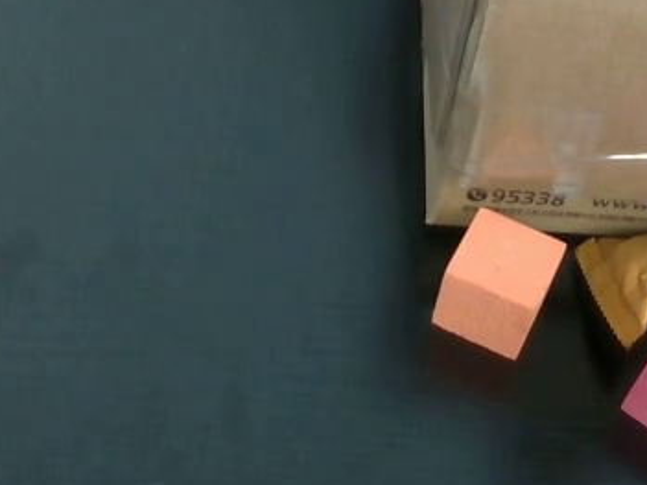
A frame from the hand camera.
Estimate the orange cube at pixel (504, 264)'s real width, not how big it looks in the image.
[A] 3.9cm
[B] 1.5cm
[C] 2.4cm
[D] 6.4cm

A

